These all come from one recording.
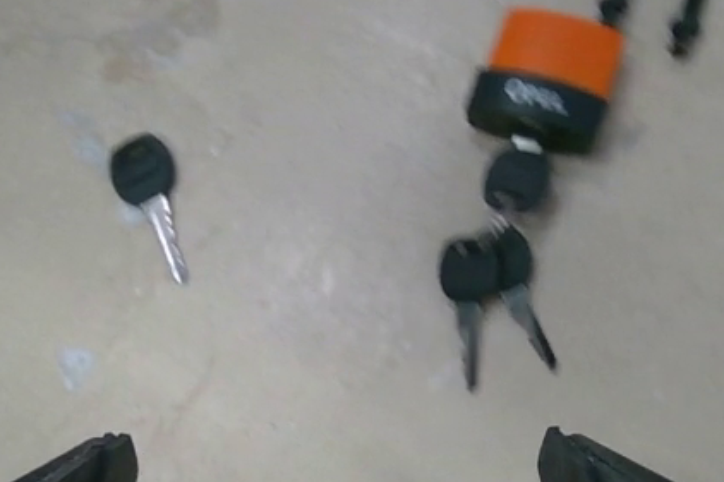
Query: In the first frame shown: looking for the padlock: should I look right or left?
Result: right
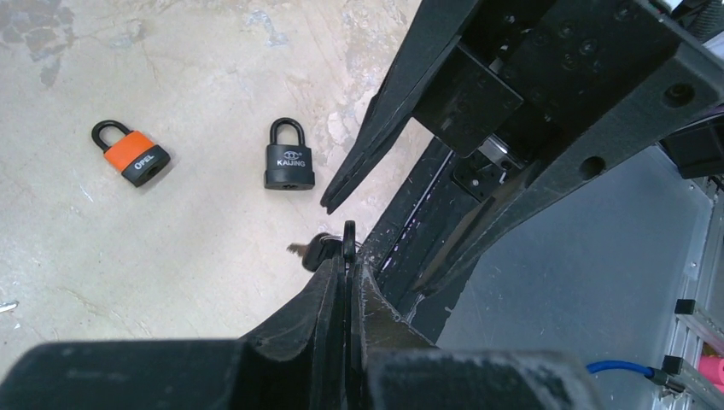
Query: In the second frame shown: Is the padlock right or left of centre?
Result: left
